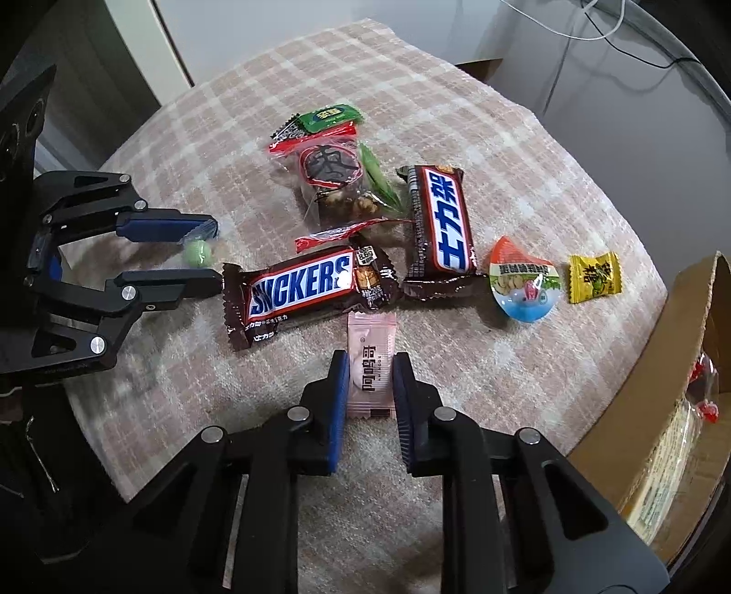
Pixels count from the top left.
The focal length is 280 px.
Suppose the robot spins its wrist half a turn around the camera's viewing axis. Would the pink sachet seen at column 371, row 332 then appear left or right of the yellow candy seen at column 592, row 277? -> right
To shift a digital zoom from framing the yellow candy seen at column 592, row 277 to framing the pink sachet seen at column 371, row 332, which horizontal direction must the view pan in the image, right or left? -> left
